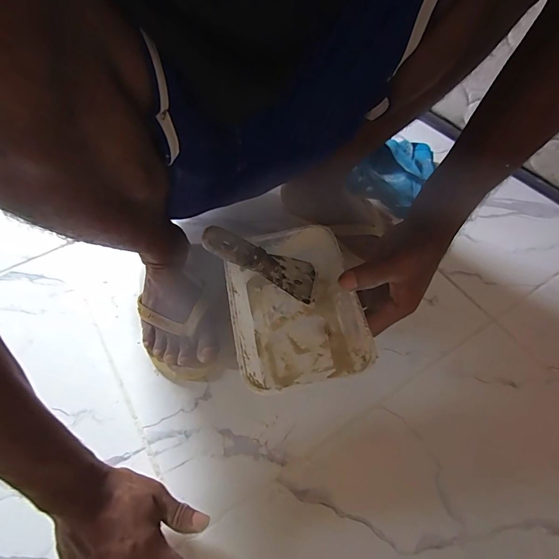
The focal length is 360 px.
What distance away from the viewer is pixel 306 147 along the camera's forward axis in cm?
46.1

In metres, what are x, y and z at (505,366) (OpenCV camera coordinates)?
(0.307, 0.119, 0.481)

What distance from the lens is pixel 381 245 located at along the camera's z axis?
372mm

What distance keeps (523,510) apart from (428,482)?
103mm

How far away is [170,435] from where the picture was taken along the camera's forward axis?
439mm

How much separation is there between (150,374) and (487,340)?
1.545 feet

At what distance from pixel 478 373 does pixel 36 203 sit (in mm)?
516

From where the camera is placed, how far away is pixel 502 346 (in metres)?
0.50

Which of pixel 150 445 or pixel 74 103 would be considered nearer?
pixel 74 103

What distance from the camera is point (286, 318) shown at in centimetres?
38.2

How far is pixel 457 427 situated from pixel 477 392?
0.183 feet

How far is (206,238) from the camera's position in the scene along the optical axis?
351mm

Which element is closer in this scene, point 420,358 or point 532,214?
point 420,358

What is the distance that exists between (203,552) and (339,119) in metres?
0.50

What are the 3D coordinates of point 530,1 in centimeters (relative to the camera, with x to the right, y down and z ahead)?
(22.6, -24.9, 33.5)

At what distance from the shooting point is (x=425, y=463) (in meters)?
0.41

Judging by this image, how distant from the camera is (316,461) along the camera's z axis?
0.42m

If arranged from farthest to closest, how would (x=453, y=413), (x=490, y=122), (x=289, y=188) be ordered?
(x=289, y=188) > (x=453, y=413) > (x=490, y=122)

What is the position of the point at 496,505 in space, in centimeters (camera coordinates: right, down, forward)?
(24.5, 25.6, 39.0)

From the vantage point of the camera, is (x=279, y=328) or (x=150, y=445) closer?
(x=279, y=328)

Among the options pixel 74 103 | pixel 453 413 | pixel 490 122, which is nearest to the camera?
pixel 74 103

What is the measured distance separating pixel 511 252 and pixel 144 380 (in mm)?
600

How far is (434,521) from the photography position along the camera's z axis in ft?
1.26
